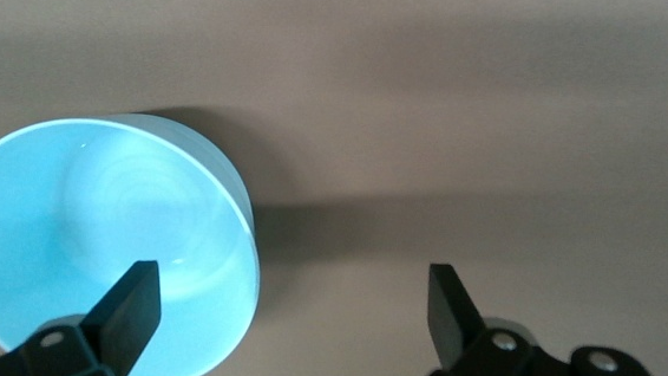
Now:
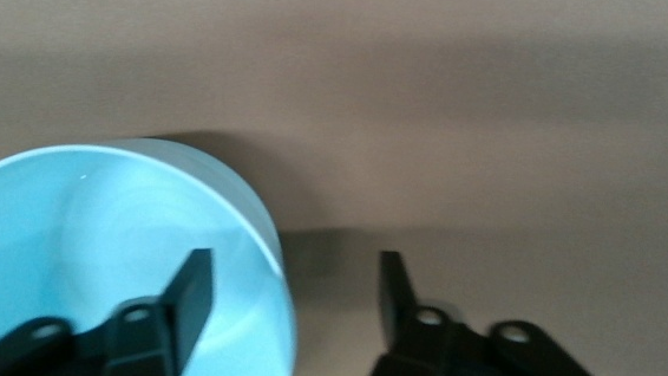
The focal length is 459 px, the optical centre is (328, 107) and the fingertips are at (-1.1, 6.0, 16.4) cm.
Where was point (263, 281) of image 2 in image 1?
[236, 241]
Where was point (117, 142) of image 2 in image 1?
[110, 116]
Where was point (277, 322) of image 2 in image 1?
[245, 276]
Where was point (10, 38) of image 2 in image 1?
[12, 29]
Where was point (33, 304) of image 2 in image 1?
[40, 259]
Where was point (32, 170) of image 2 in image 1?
[38, 141]
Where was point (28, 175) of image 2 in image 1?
[35, 145]
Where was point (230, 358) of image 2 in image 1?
[206, 303]
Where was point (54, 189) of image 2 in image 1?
[57, 158]
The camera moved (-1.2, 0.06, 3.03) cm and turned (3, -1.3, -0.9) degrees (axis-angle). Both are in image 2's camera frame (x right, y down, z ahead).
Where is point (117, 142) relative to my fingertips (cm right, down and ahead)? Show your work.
Same point in image 1: (110, 116)
Lens distortion: small
Without the rotation = (110, 116) rotated by (-3, 1.3, 0.9) degrees = (122, 137)
Parallax in x = 122 - 117 = 5 px, too small to triangulate
Depth by eye ~ 16.2 cm
Right of the camera = (x - centre x) * depth / focal length = (117 - 328) * 16.2 / 459 = -7.4 cm
Down from the camera = (y - centre y) * depth / focal length = (142 - 107) * 16.2 / 459 = 1.2 cm
From the fingertips = (right, down, depth) - fingertips = (-7.4, 1.2, 16.2) - (-1.1, 6.0, 16.4) = (-6.3, -4.8, -0.2) cm
Between the fingers? no
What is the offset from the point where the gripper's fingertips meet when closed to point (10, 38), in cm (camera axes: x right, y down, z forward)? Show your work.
Same point in image 1: (12, 29)
Lens distortion: small
Without the rotation = (12, 29) rotated by (-3, 1.3, 0.9) degrees = (30, 50)
Parallax in x = 30 - 10 = 20 px
Pixels from centre = 30 - 328 = -298 px
Depth = (focal length * move right - pixels from centre * move ahead) / parallax = (459 * (-1.2) - (-298) * 3.03) / 20 = (-550.8 - (-902.94)) / 20 = 352.14 / 20 = 17.6 cm
Right of the camera ~ -12.4 cm
Down from the camera ~ -2.7 cm
From the fingertips = (right, down, depth) - fingertips = (-12.4, -2.7, 17.6) - (-1.1, 6.0, 16.4) = (-11.3, -8.7, 1.2) cm
Between the fingers? no
